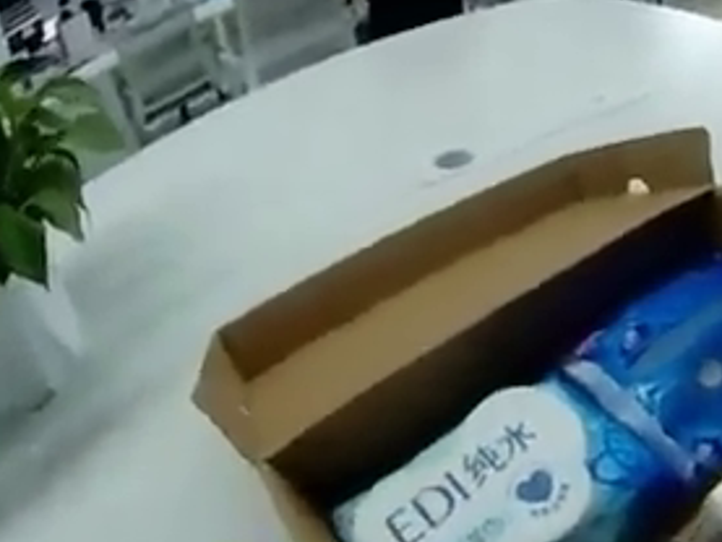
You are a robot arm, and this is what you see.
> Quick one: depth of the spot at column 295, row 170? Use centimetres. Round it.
Somewhere near 65 cm.
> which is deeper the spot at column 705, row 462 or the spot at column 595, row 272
The spot at column 595, row 272, it's more distant.
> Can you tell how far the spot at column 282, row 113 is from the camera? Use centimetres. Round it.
Somewhere near 85 cm.
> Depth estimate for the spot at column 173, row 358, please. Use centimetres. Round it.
About 45 cm.
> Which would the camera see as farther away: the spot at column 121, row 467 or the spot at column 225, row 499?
The spot at column 121, row 467 is deeper.
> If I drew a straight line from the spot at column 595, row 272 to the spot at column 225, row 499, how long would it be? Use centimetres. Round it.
Straight line: 26 cm.
